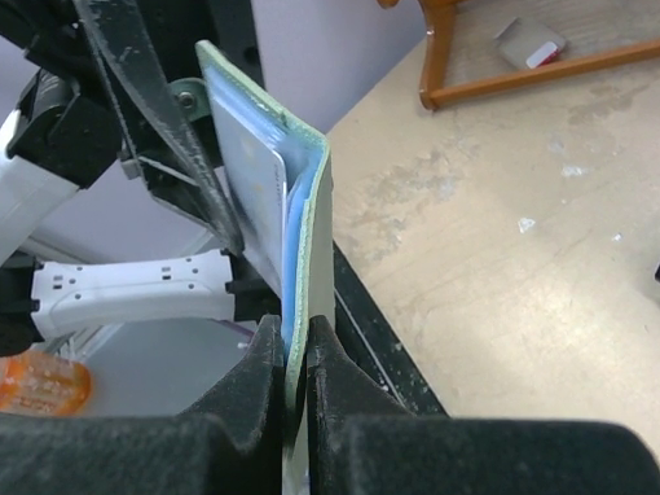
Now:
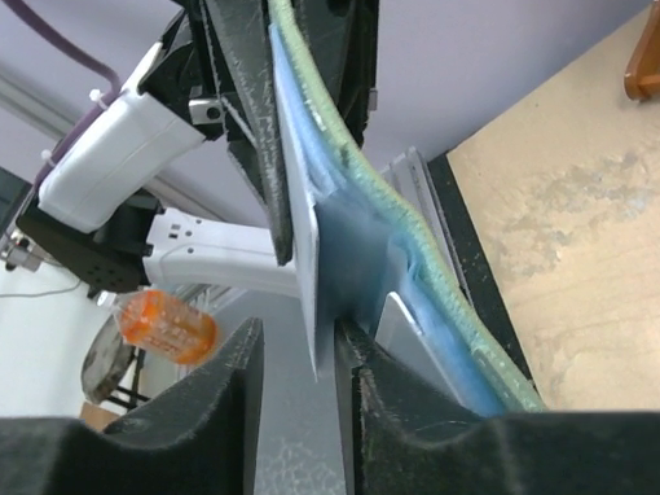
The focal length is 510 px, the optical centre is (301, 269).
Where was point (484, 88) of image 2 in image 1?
[311, 111]
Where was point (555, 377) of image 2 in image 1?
[417, 335]
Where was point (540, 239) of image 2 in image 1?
[382, 228]
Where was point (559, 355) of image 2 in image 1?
[416, 317]
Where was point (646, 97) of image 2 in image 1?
[436, 107]
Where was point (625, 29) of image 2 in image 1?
[411, 56]
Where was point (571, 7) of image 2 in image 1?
[368, 40]
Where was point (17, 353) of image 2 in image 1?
out of view
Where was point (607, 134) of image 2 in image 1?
[415, 138]
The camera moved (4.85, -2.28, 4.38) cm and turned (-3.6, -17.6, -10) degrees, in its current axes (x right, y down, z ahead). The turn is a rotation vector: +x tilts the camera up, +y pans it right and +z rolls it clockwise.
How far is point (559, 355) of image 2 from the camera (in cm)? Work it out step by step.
Match in image 1: (416, 317)
Lens distortion: small
With the camera's turn undone = (416, 317) rotated by (3.6, 17.6, 10) degrees = (588, 325)
Shift in y = 325 - 355 = -30 px
Pixels from centre = 325 - 269 = 56 px
Depth = (focal length * move down - pixels from centre * move ahead) / shift = (510 * (-2.28) - 56 * 4.38) / (-30) = (-1162.8 - 245.28) / (-30) = -1408.08 / (-30) = 46.9 cm
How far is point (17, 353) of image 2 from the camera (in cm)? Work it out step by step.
Match in image 1: out of view, so can't triangulate
Estimated depth ≈ 266.5 cm
